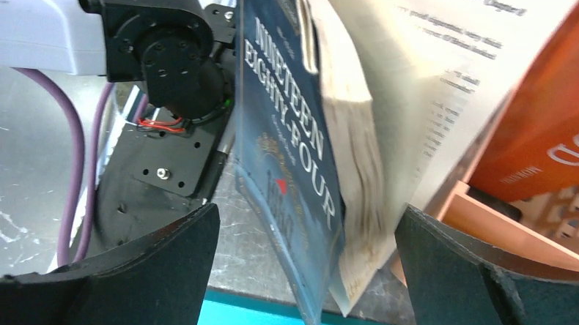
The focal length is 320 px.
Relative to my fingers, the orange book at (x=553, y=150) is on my right.
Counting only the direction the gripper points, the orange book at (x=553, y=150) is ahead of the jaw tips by 0.028 m.
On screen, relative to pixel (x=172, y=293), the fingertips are higher.
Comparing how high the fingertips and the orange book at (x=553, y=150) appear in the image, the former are lower.
